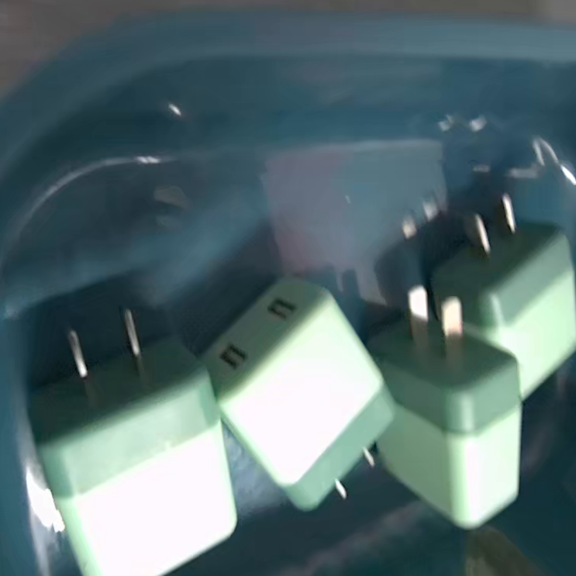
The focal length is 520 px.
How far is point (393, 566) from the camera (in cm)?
17.8
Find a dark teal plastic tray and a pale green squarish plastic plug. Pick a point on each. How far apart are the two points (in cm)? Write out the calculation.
Dark teal plastic tray: at (311, 149), depth ~ 14.7 cm
Pale green squarish plastic plug: at (301, 391), depth ~ 13.9 cm
Offset across the image ~ 6.2 cm
Depth offset = 14.7 - 13.9 = 0.8 cm
Total distance = sqrt(offset across the image**2 + depth offset**2) = sqrt(6.2**2 + 0.8**2) = 6.3 cm
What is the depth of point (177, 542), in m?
0.128
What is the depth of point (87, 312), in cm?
13.1
